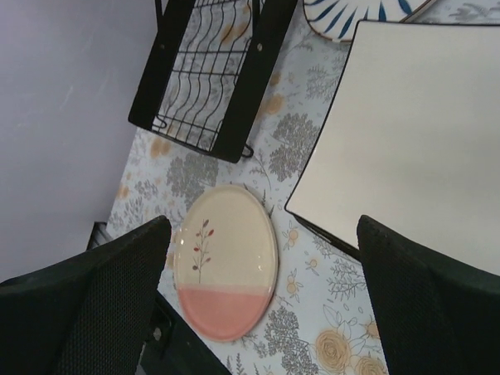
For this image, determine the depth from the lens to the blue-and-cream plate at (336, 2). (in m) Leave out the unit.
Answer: 0.398
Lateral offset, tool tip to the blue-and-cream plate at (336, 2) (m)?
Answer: right 0.087
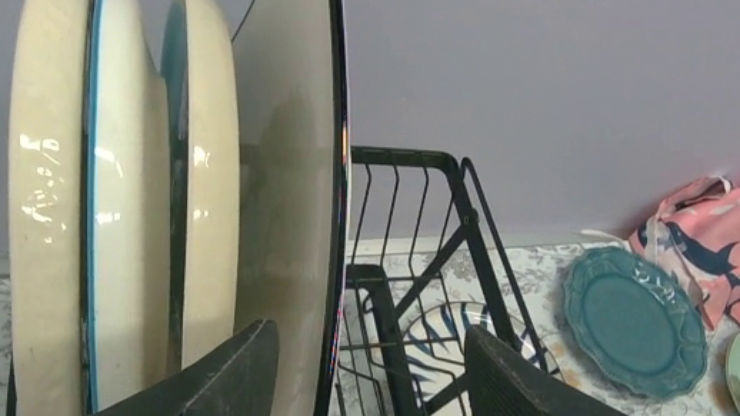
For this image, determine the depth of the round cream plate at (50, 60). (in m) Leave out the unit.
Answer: 0.161
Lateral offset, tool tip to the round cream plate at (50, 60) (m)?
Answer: left 0.092
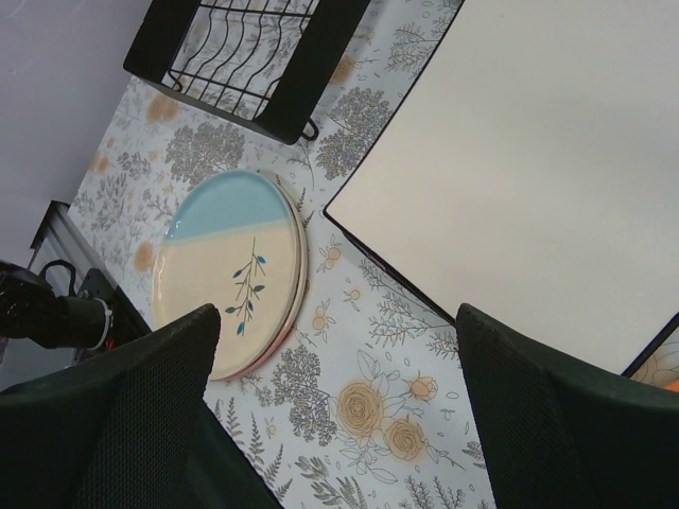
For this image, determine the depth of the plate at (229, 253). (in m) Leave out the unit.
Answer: 0.409
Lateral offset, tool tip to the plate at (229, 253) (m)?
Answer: left 0.108
